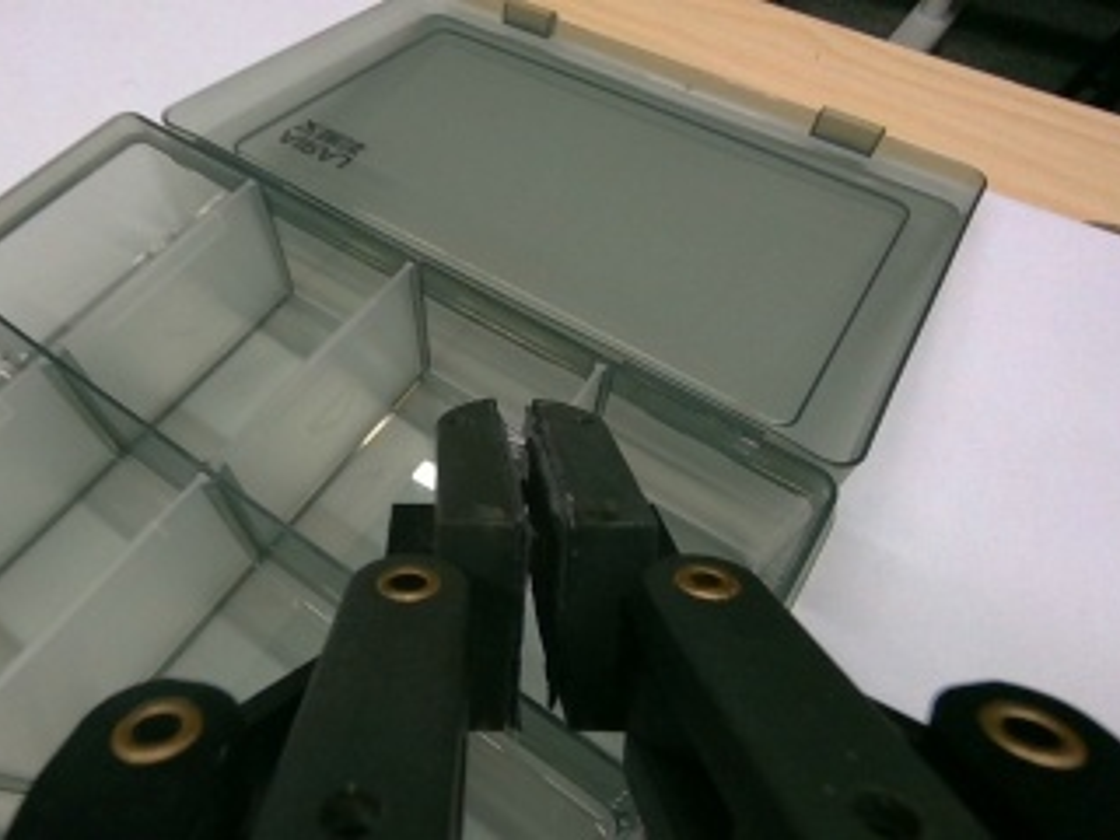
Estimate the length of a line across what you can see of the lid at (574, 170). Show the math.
True span ≈ 20.3 cm
Opposite edges: (299, 47), (918, 325)
Apparent span = √((918 − 299)² + (325 − 47)²) = 679 px
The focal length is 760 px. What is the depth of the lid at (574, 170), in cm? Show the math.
Depth = focal length × true span ÷ apparent span = 760 × 20.3 ÷ 679 = 22.7 cm
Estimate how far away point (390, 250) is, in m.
0.173
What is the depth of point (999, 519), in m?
0.175
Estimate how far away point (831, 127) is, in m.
0.235
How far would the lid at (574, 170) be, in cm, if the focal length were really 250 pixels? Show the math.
Depth = focal length × true span ÷ apparent span = 250 × 20.3 ÷ 679 = 7.5 cm
